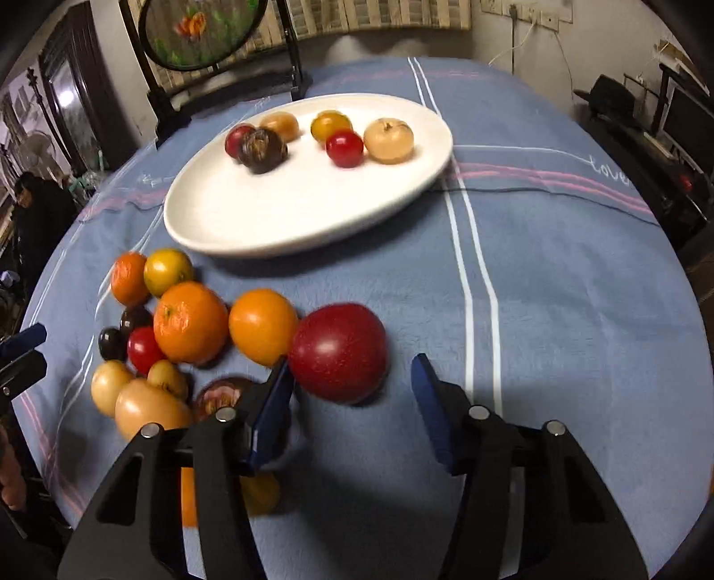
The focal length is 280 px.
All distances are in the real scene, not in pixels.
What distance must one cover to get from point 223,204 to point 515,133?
0.297 m

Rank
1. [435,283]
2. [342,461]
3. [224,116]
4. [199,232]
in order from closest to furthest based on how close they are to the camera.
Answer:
[342,461], [435,283], [199,232], [224,116]

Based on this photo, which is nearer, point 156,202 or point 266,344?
point 266,344

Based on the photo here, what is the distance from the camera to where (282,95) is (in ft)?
1.428

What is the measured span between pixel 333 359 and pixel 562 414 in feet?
0.355

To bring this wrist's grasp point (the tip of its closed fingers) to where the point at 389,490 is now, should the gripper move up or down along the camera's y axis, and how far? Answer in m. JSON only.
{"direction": "down", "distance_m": 0.047}

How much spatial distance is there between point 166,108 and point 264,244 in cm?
63.8

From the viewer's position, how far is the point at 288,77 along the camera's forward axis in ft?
1.323

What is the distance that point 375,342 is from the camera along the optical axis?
0.335 ft

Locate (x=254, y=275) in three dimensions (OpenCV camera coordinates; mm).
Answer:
(-63, -10, 166)

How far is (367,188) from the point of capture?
19.4cm

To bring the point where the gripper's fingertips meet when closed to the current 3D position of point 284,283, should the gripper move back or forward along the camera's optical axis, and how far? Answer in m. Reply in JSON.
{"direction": "forward", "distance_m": 0.029}

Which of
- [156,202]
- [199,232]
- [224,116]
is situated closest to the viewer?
[199,232]

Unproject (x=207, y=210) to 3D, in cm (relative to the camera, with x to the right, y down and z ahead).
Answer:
(-13.1, -7.3, 21.4)

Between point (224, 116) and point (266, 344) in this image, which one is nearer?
point (266, 344)

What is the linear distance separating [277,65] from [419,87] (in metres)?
0.935

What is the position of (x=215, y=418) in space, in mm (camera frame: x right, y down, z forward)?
(-43, 39, 71)

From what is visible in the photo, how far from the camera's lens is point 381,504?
0.089m

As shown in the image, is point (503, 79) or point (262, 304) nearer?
point (262, 304)

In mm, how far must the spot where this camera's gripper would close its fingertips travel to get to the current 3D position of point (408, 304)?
41

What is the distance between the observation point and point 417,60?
1.393 feet

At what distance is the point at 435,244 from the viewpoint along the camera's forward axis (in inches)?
6.22

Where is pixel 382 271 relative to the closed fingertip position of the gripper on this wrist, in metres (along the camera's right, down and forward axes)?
(0.015, -0.047, 0.022)

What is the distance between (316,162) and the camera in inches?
8.98

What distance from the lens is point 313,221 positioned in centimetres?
18.3

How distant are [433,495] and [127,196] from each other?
1.646ft

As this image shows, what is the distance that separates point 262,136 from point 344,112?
0.351ft
